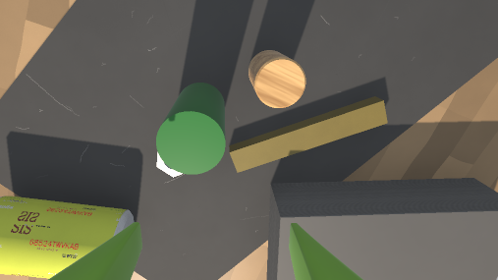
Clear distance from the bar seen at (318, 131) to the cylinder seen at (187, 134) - 2.7 centimeters
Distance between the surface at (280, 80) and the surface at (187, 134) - 7.6 centimeters
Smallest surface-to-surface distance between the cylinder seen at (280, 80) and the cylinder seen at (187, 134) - 2.9 centimeters
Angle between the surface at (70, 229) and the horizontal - 59 deg
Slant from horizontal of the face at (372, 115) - 0 deg
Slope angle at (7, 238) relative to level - 38 deg
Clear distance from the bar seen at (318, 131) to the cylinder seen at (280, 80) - 3.8 centimeters
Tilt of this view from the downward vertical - 23 deg
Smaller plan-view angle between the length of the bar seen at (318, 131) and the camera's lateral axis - 18 deg
